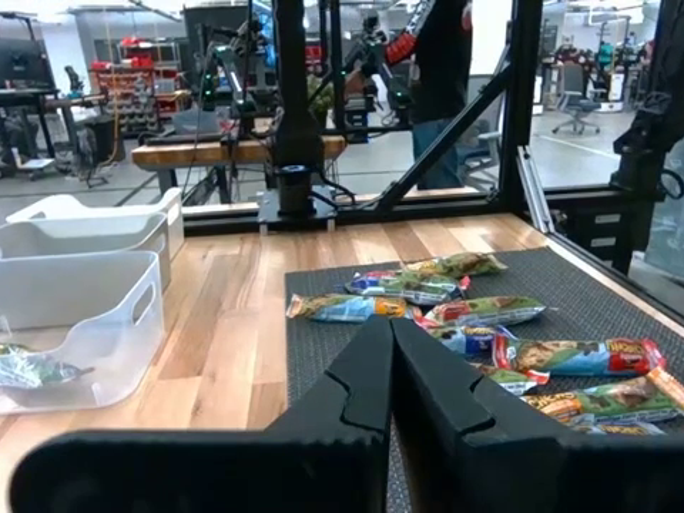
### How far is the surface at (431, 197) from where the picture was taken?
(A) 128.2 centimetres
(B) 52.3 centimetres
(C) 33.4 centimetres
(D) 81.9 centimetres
D

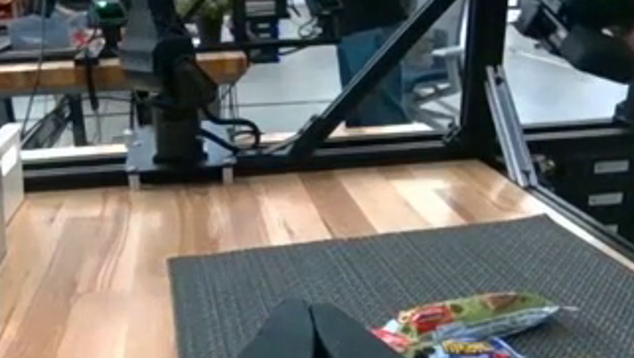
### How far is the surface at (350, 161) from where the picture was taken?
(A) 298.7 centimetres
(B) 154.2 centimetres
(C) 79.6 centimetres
C

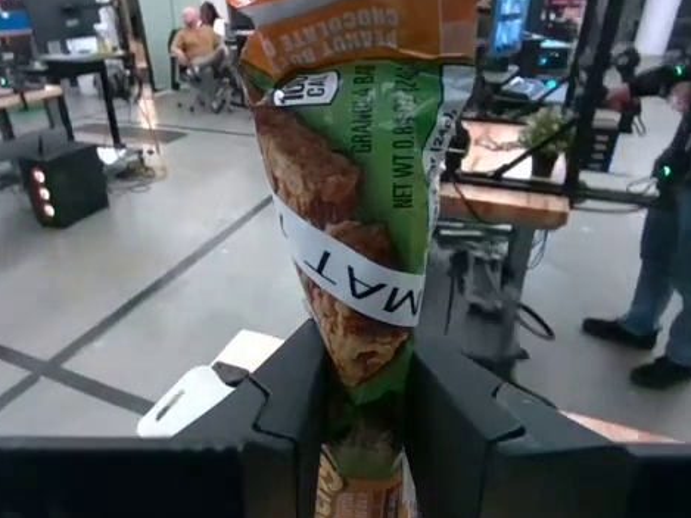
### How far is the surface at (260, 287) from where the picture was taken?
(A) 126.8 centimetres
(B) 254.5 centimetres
B

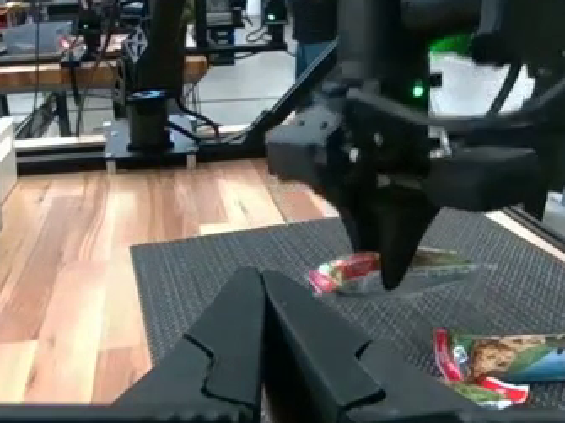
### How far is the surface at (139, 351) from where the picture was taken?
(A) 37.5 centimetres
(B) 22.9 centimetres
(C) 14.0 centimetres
A

